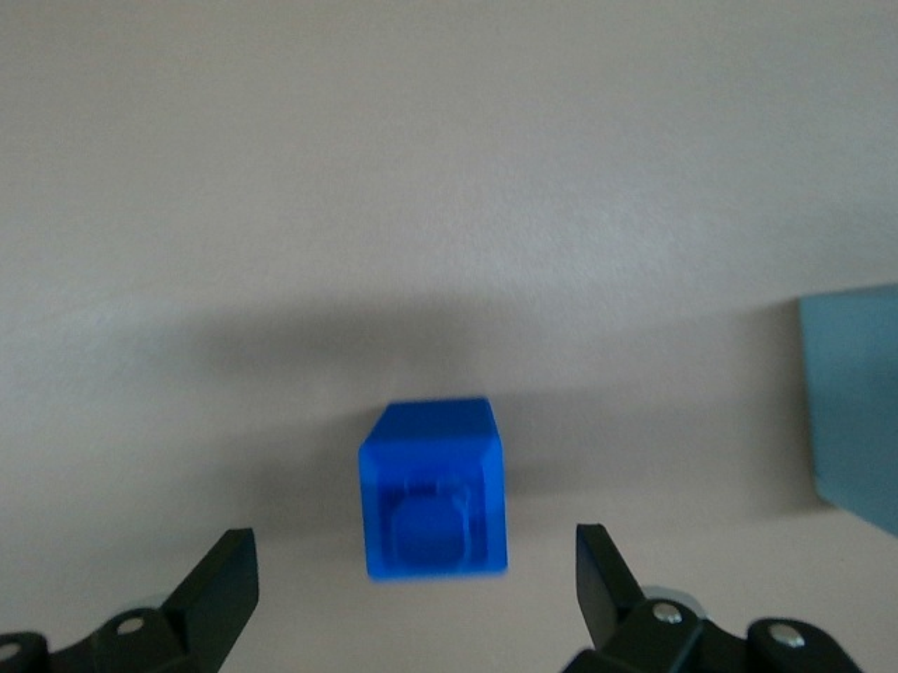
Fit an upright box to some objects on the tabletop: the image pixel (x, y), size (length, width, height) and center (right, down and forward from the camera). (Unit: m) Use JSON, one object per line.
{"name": "blue plastic cube", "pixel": [431, 473], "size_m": [0.045, 0.045, 0.078], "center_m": [-0.005, 0.050, 0.202]}

